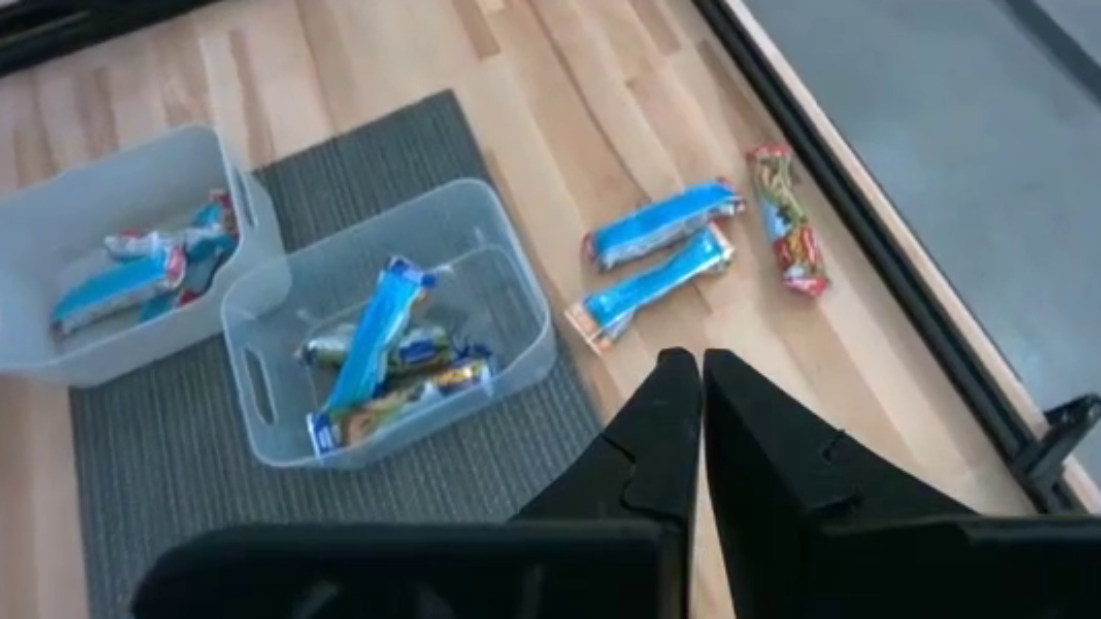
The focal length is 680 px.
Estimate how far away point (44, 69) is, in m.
0.65
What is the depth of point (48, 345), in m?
0.50
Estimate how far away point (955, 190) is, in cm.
150.3
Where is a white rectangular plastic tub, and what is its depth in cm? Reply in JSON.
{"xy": [141, 190], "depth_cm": 52.7}
